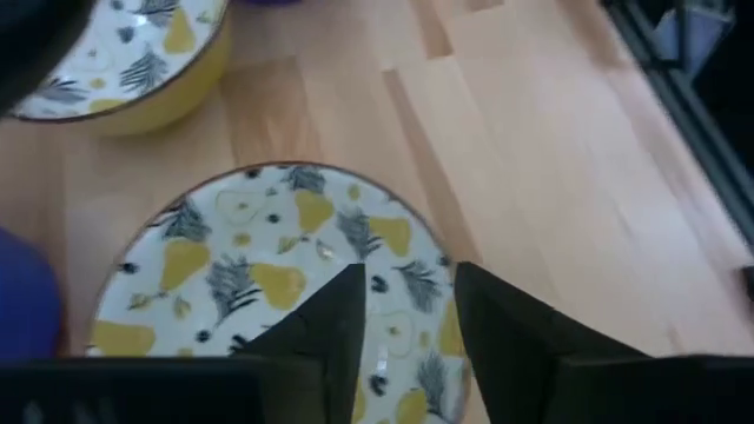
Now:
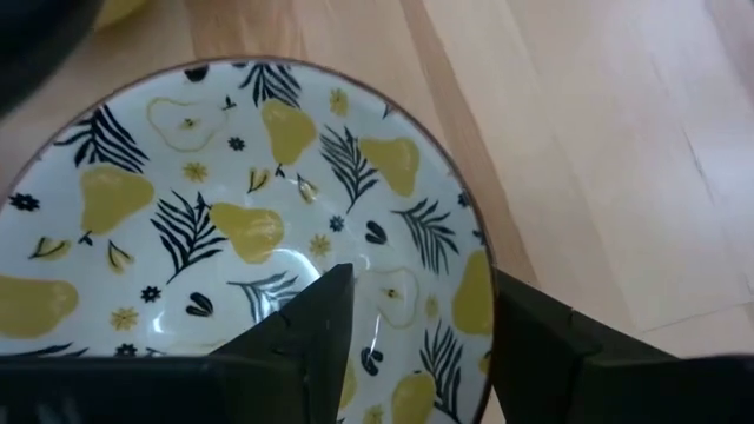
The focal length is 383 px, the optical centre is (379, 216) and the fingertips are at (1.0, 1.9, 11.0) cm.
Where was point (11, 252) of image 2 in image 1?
[116, 305]
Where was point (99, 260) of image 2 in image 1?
[169, 310]
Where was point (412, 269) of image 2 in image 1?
[407, 311]
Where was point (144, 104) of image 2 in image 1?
[214, 195]
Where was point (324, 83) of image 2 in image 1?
[343, 179]
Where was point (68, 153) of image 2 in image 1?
[159, 231]
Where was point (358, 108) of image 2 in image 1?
[368, 196]
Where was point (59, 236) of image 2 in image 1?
[145, 292]
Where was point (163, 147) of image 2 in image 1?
[221, 223]
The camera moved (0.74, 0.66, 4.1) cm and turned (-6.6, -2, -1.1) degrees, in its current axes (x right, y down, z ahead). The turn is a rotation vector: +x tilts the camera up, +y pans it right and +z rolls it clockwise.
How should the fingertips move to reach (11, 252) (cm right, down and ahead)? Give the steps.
Match in image 1: (116, 305)
Lens distortion: small
With the camera's turn undone = (116, 305) rotated by (6.6, 2, 1.1) degrees = (139, 253)
Shift in x = 139 − 11 = 128 px
Pixels from centre = 139 − 379 = -240 px
Depth = (focal length × move right − pixels from centre × move ahead) ÷ shift = (383 × 0.74 − (-240) × 4.1) ÷ 128 = (283.42 − (-984)) ÷ 128 = 1267.42 ÷ 128 = 9.9 cm
Right of the camera ≈ -9.7 cm
Down from the camera ≈ 1.0 cm
From the fingertips = (right, down, depth) − fingertips = (-9.7, 1.0, 9.9) − (1.0, 1.9, 11.0) = (-10.7, -0.9, -1.1) cm
Would closing now pinch that exact spot? no
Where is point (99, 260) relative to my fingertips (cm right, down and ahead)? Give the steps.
Match in image 1: (169, 310)
Lens distortion: small
With the camera's turn undone = (169, 310) rotated by (6.6, 2, 1.1) degrees = (189, 259)
Shift in x = 189 − 99 = 90 px
Pixels from centre = 189 − 379 = -190 px
Depth = (focal length × move right − pixels from centre × move ahead) ÷ shift = (383 × 0.74 − (-190) × 4.1) ÷ 90 = (283.42 − (-779)) ÷ 90 = 1062.42 ÷ 90 = 11.8 cm
Right of the camera ≈ -8.8 cm
Down from the camera ≈ 1.4 cm
From the fingertips = (right, down, depth) − fingertips = (-8.8, 1.4, 11.8) − (1.0, 1.9, 11.0) = (-9.8, -0.5, 0.8) cm
Would closing now pinch that exact spot? no
